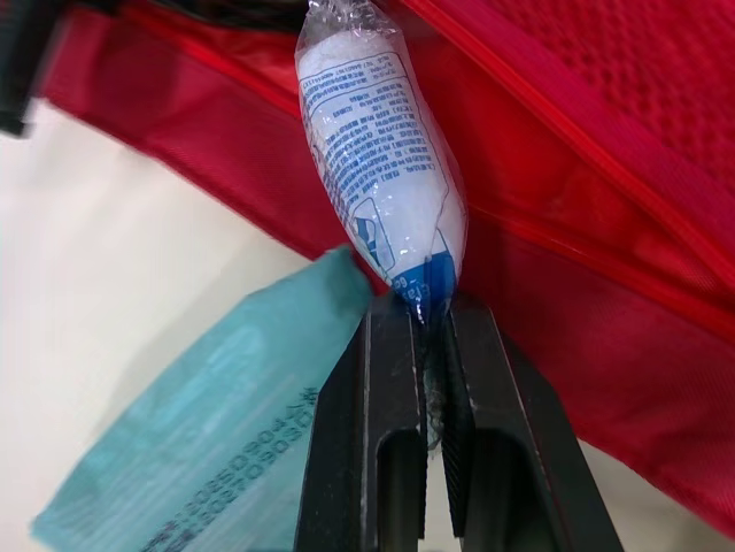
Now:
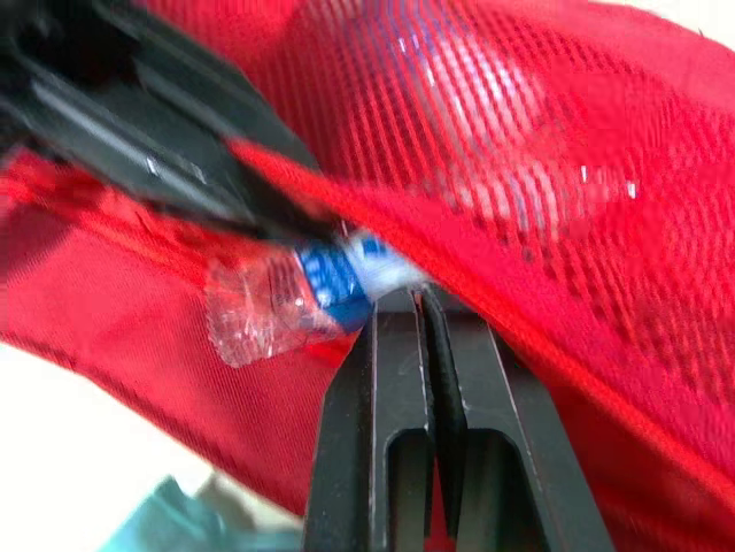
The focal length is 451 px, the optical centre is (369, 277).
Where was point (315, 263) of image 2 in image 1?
moved
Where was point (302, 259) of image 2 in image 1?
moved
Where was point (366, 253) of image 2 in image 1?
moved
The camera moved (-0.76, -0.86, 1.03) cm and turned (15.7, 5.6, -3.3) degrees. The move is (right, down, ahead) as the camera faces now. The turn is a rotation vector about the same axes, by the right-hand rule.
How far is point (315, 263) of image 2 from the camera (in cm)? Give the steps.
Match in image 1: it moved, so can't triangulate
Depth: about 10.2 cm
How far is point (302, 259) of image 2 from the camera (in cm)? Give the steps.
Match in image 1: it moved, so can't triangulate
Depth: about 10.3 cm
